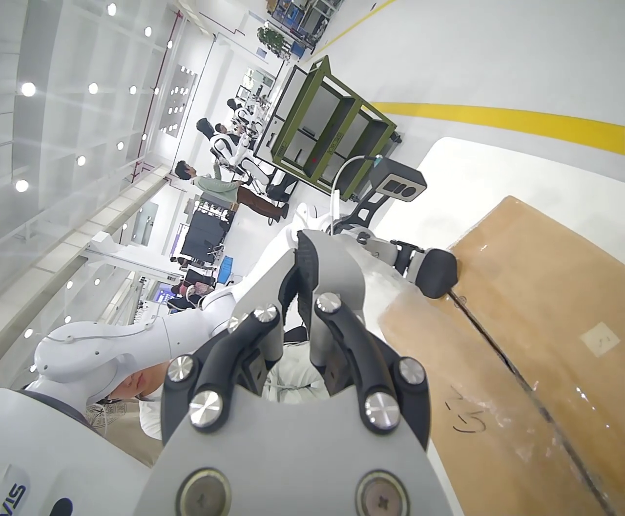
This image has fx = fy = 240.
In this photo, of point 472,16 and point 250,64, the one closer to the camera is point 472,16.
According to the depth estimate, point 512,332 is 8.0 inches from the camera.
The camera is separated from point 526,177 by 14.8 inches.
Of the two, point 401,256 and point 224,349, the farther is point 401,256.
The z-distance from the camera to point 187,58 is 216.7 inches.
